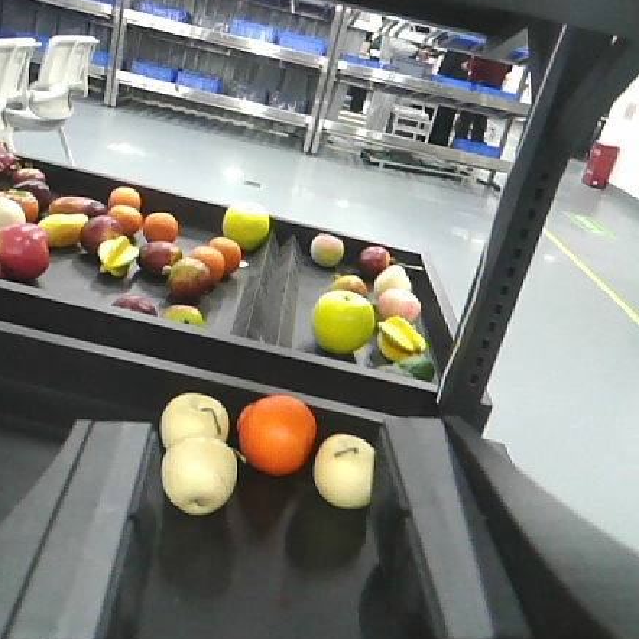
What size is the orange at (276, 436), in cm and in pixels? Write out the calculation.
Actual size: about 9.3 cm
Endpoints: (276, 395), (276, 474)
Size in the image = 474 - 395 = 79 px
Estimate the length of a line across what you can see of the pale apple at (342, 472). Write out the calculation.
Actual size: about 8.1 cm
Endpoints: (339, 506), (347, 434)
Size in the image = sqrt((347 - 339)^2 + (506 - 434)^2) = 72 px
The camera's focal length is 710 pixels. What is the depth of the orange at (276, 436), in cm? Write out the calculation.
Depth = focal length * actual size / size in the image = 710 * 9.3 / 79 = 83.6 cm
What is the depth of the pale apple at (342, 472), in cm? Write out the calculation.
Depth = focal length * actual size / size in the image = 710 * 8.1 / 72 = 79.9 cm
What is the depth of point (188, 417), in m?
0.825
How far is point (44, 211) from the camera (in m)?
1.505
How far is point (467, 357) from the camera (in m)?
0.912
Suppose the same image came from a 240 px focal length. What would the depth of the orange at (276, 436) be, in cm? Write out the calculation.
Depth = focal length * actual size / size in the image = 240 * 9.3 / 79 = 28.3 cm
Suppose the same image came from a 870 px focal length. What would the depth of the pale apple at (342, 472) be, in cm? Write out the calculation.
Depth = focal length * actual size / size in the image = 870 * 8.1 / 72 = 97.9 cm
